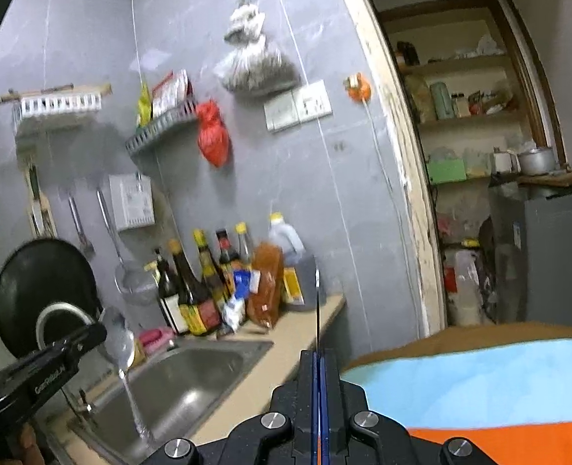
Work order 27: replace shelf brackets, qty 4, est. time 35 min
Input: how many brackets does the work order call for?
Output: 4 brackets
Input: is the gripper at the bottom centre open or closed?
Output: It looks closed, with its fingers together.
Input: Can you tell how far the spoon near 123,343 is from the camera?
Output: Close to 22 cm.
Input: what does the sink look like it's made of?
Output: stainless steel
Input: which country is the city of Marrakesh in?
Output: Marrakesh is in Morocco.
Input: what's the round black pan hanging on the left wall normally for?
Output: frying or stir-frying food
